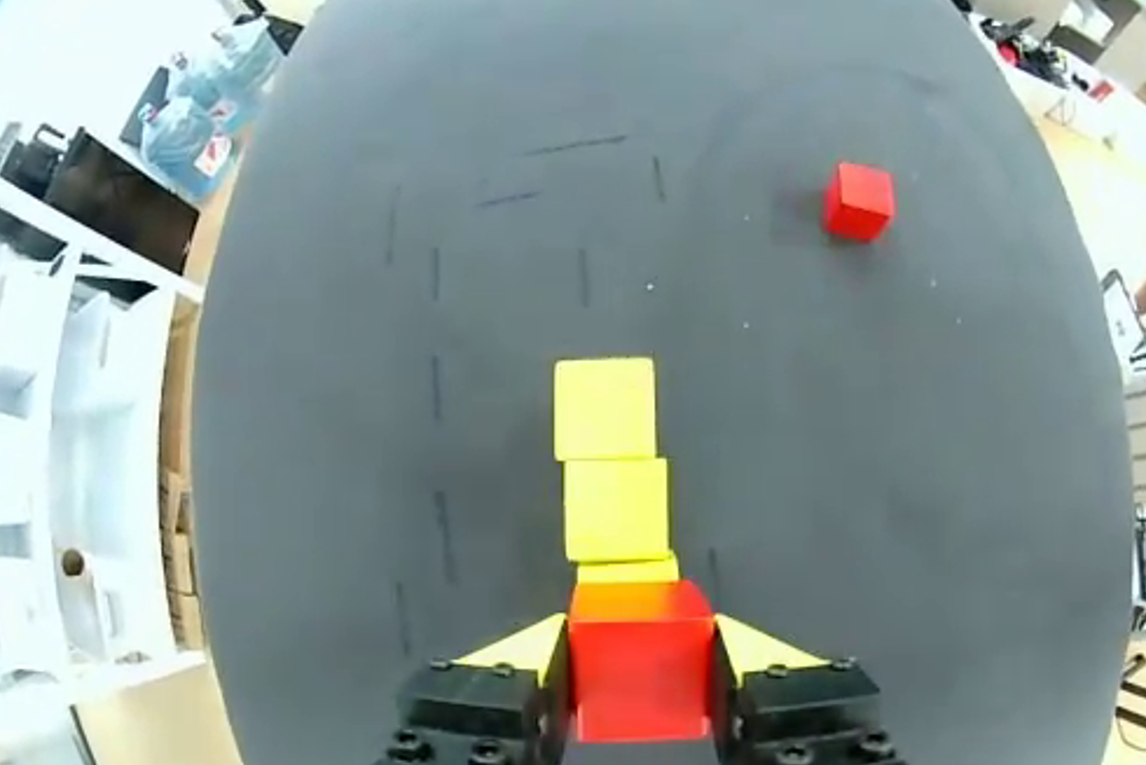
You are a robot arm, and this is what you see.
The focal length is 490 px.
If the red cube at (859, 197) and the yellow cube at (604, 396) swapped places, which way would the red cube at (859, 197) have to move across the image, right or left?
[1] left
[2] right
[1] left
Someone named the side of the yellow cube at (604, 396) that the red cube at (859, 197) is on and got it right. Which side did they name, right or left?
[1] right
[2] left
[1] right
